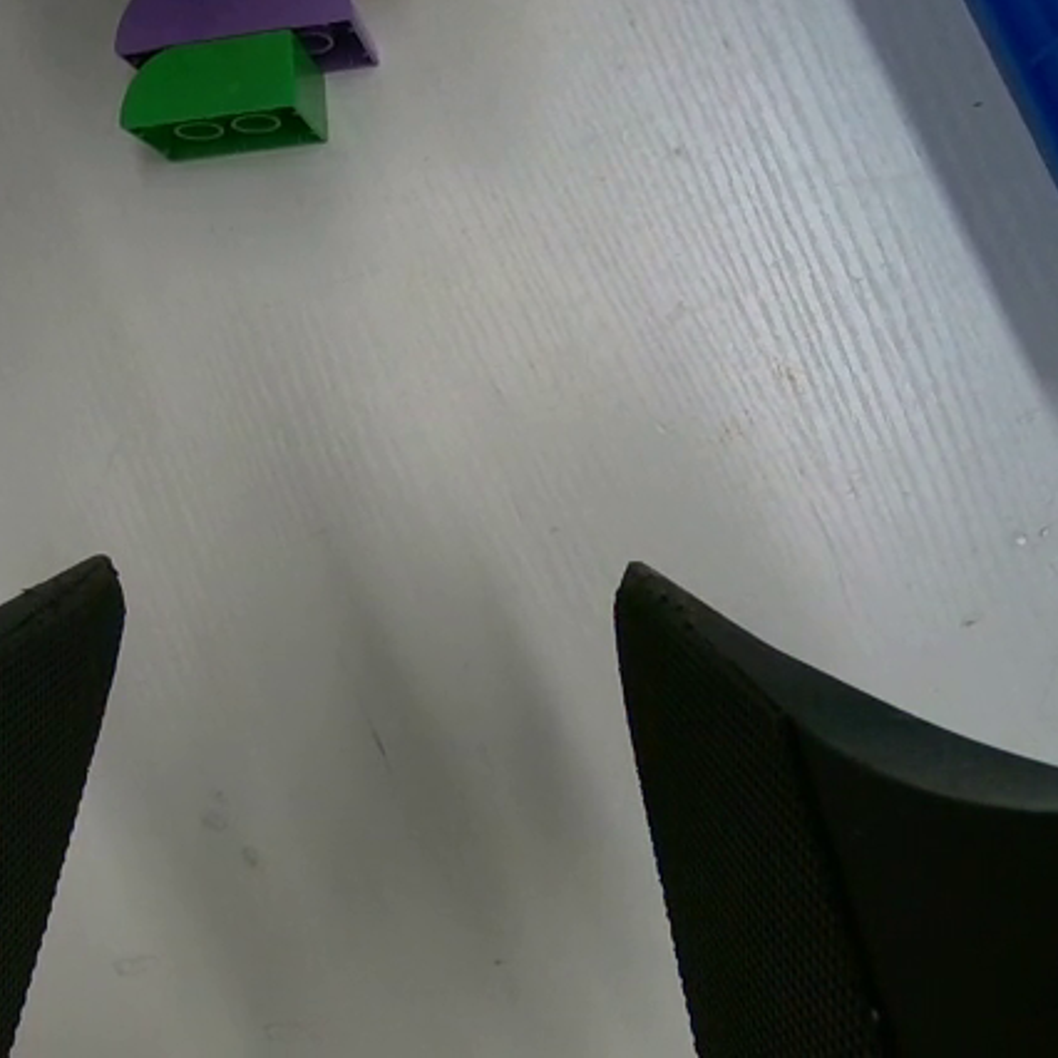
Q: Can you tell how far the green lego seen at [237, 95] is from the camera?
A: 246 mm.
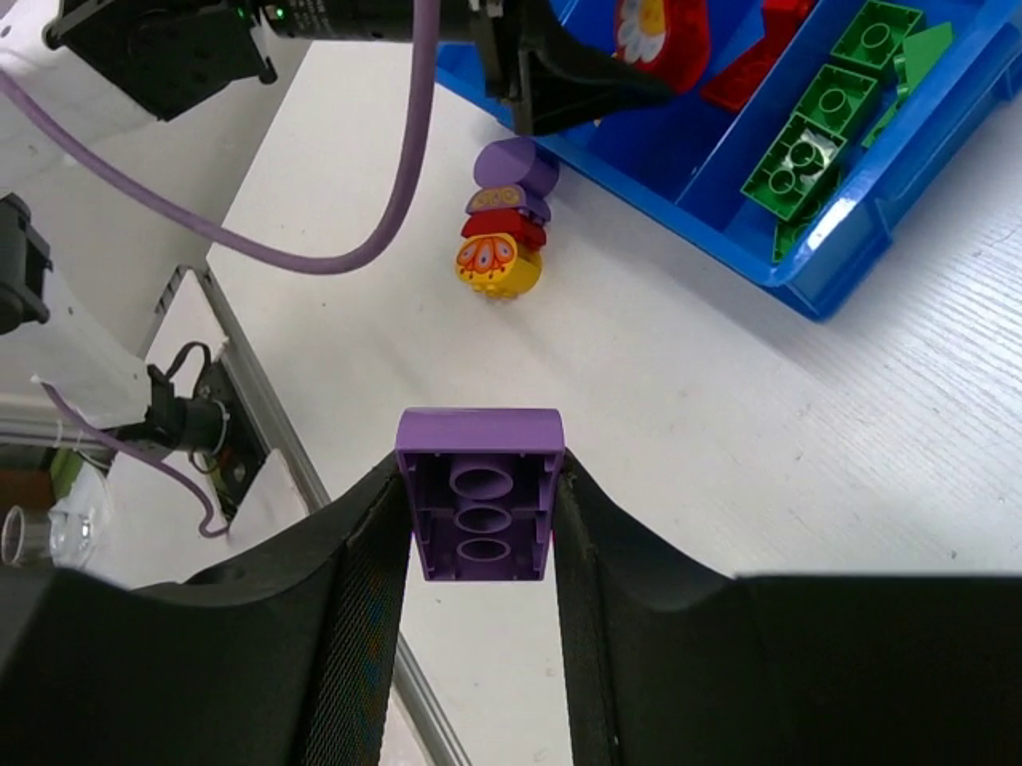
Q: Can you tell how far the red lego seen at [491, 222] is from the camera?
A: 479 mm.
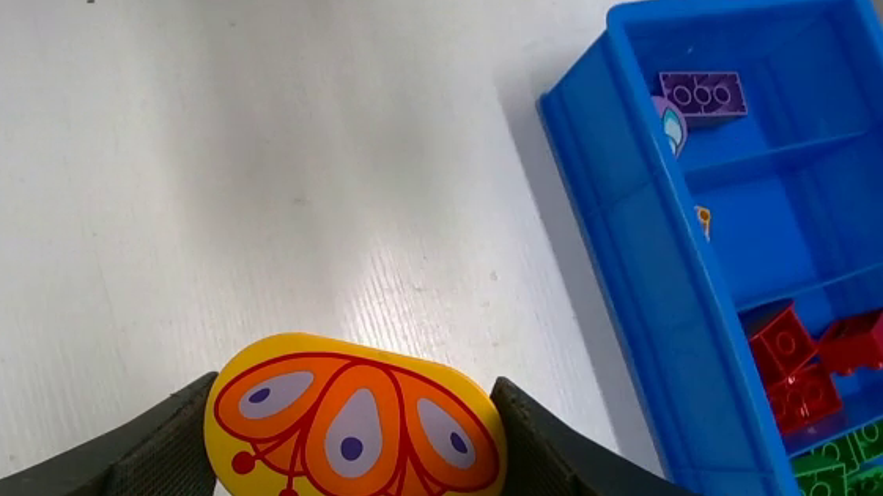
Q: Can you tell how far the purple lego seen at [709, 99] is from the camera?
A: 406 mm.
